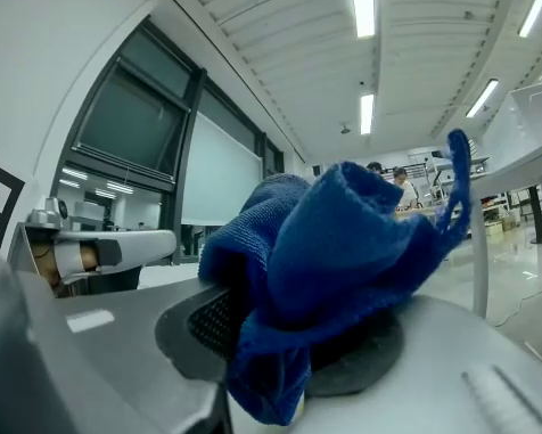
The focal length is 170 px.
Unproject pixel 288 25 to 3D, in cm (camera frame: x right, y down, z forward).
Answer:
(15.0, -203.5, 116.0)

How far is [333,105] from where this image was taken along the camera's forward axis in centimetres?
244.5

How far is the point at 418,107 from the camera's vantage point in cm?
216.2

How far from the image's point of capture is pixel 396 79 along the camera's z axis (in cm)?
168.5

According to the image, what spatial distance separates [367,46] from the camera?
1.28 meters

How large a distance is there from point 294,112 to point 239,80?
1.22 metres

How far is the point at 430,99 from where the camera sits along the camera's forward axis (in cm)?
189.9

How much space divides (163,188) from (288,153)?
9.751 feet

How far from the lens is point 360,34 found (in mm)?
973

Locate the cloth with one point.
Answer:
(330, 272)

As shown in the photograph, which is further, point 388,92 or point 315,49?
point 388,92

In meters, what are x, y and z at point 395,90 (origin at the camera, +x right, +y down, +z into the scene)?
(2.042, -1.997, 1.912)

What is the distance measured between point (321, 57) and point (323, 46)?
168mm

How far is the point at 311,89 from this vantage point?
2.12 m

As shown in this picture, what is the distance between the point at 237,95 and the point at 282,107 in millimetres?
875

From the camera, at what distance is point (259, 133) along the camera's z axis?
9.533 ft
